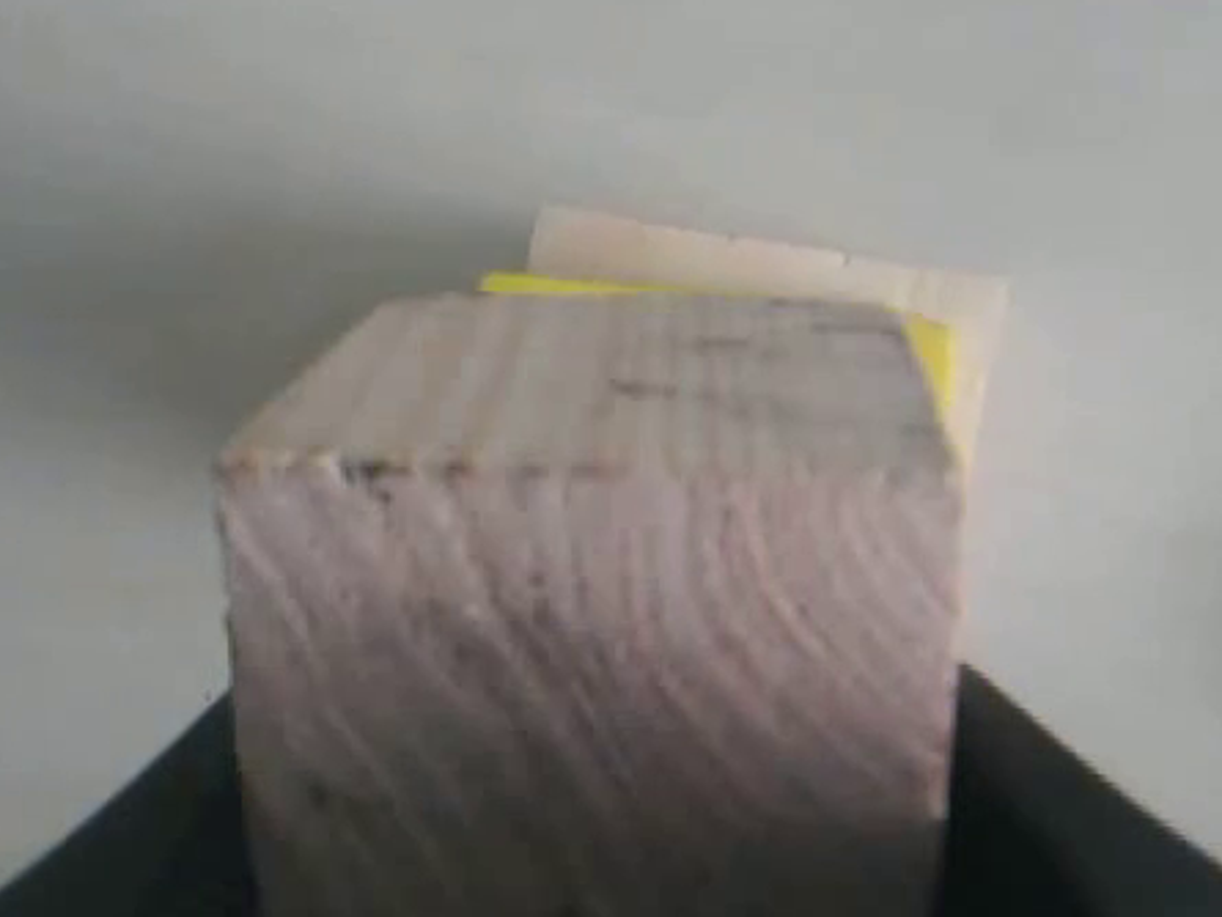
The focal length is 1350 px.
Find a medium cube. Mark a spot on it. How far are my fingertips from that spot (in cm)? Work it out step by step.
Where the fingertips would meet: pixel (606, 772), depth ≈ 12.0 cm
Medium cube: pixel (594, 695), depth ≈ 9.0 cm
Forward = object depth - fingertip depth = 9.0 - 12.0 = -3.0 cm
Right of the fingertips ≈ -0.1 cm
Down from the fingertips ≈ -1.4 cm
Distance = √(forward² + right² + down²) = √((-3.0)² + (-0.1)² + (-1.4)²) = 3.3 cm
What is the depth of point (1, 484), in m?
0.341
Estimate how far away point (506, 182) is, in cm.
30.9
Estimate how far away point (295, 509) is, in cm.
8.8
